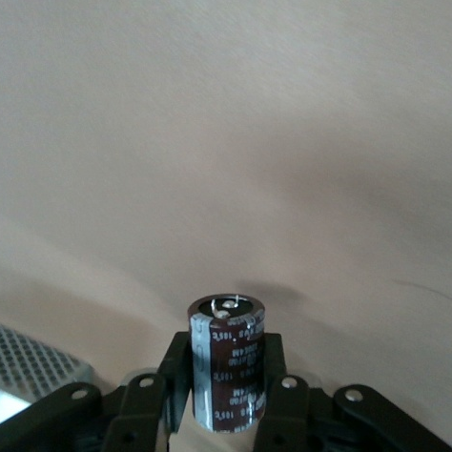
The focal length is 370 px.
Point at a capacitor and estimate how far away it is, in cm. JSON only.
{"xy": [227, 361], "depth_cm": 14.0}
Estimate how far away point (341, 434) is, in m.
0.105
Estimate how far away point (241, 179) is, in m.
0.168
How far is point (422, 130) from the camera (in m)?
0.142
